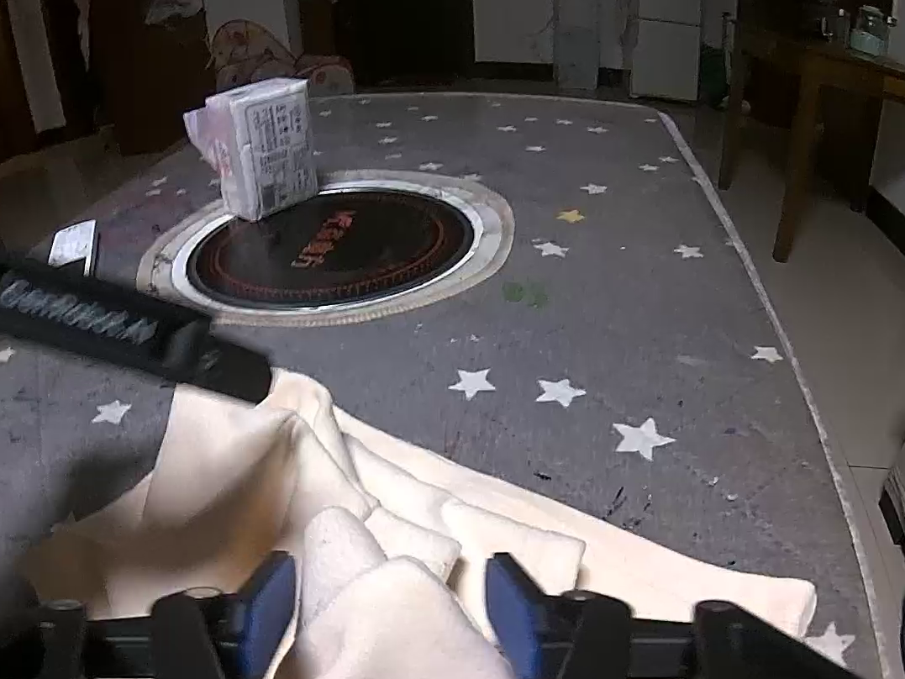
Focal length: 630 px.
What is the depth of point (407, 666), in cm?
12.8
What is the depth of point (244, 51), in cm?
359.4
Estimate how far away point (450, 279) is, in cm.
42.9
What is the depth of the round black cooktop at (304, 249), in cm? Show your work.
Actual size ≈ 23.9 cm
Edge pixels: (188, 263), (475, 231)
Size in the image = √((475 − 188)² + (263 − 231)²) = 289 px
Depth = focal length × actual size / size in the image = 630 × 23.9 / 289 = 52.1 cm
